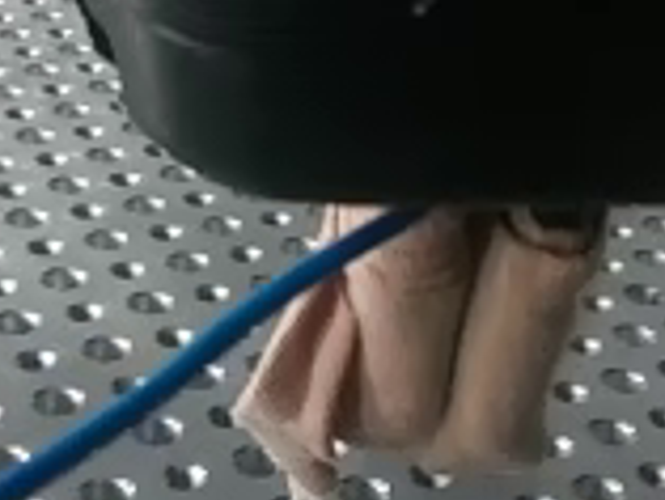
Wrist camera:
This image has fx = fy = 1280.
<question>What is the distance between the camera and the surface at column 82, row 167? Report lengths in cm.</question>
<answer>33.0 centimetres, roughly.</answer>
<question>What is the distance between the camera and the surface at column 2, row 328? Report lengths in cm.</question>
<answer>26.8 centimetres, roughly.</answer>
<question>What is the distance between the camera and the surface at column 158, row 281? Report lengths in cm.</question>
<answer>28.7 centimetres, roughly.</answer>
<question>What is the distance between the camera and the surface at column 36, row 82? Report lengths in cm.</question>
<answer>37.2 centimetres, roughly.</answer>
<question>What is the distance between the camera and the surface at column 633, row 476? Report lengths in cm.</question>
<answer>24.8 centimetres, roughly.</answer>
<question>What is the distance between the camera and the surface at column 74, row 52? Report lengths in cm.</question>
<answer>39.9 centimetres, roughly.</answer>
